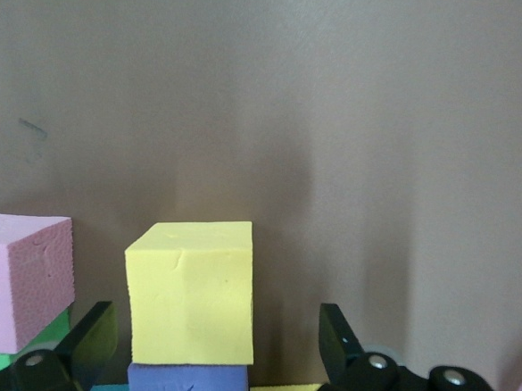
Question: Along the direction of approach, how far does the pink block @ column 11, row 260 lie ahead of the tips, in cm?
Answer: About 1.0 cm along the axis.

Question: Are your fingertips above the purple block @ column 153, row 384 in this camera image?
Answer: Yes.

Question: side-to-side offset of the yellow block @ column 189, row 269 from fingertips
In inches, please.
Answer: 0.5 in to the left, more or less.

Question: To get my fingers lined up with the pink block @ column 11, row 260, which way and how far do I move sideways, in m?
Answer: Around 0.104 m to the left.

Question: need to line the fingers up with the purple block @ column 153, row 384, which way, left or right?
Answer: From what I can see, left.

